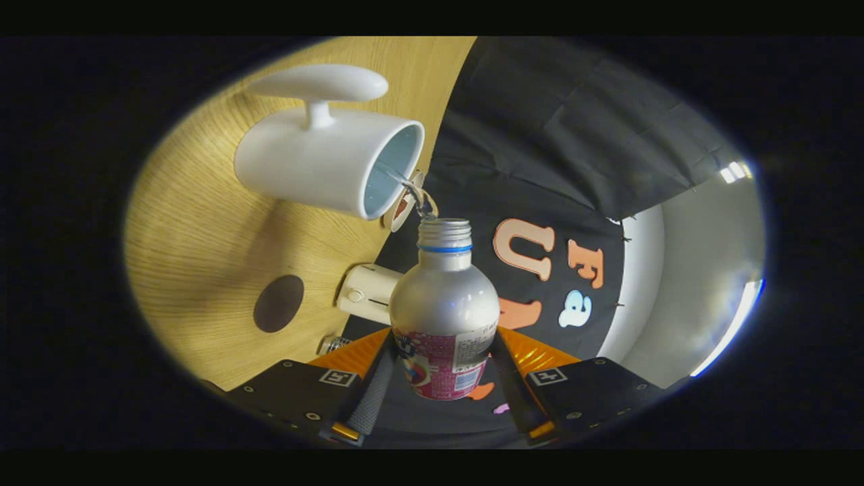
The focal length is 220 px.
(1) A tool is carried from the white cup straight over to the bottle seen at (445,311). Does it head right or left in the picture?
Solution: right
(2) If a flashlight at the white cup were aimed straight at the bottle seen at (445,311), which way across the photo would its beam point, left or right?
Solution: right
(3) If pixels are streamed from the bottom row upward, does the white cup arrive after the bottle seen at (445,311)?
Solution: yes
